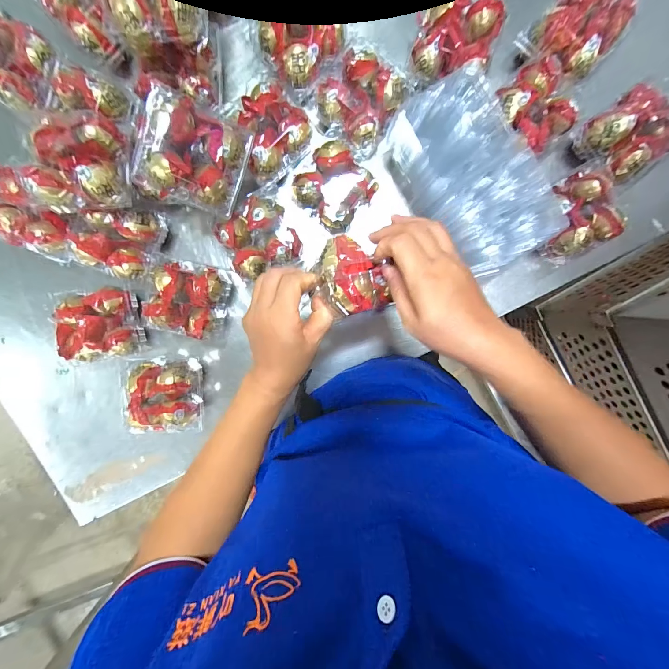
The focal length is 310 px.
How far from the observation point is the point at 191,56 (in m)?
0.419

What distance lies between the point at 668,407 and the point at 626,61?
647 millimetres

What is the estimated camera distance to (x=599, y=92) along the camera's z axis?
0.651m

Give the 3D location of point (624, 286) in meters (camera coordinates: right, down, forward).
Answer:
(0.454, -0.075, 0.492)

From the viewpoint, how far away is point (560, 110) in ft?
1.375

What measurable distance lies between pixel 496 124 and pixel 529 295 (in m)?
0.258

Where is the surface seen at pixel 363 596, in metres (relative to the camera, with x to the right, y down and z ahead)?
(0.016, 0.141, 0.169)

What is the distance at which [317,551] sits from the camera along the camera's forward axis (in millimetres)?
195

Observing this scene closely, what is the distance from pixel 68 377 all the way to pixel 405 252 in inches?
22.95

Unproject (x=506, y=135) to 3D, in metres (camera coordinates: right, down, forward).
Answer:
(0.217, -0.251, 0.397)

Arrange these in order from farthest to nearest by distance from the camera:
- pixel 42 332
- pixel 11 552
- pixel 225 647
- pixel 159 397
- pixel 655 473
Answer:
pixel 11 552 > pixel 42 332 > pixel 159 397 > pixel 655 473 > pixel 225 647

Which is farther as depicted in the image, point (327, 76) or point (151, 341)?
point (151, 341)

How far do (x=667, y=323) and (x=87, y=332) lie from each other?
75.5 cm

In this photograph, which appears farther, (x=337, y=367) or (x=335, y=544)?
(x=337, y=367)

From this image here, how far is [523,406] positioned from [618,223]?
35.7cm

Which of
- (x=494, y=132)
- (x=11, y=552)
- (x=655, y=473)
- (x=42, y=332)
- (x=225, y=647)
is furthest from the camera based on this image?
(x=11, y=552)

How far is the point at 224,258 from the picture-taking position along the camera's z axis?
512 millimetres

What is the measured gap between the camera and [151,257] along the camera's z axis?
47.2cm

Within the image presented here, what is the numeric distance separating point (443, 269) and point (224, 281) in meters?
0.334

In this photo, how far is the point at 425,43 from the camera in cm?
41.3

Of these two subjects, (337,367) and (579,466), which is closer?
(579,466)

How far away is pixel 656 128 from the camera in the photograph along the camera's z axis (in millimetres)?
420

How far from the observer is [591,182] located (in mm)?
430
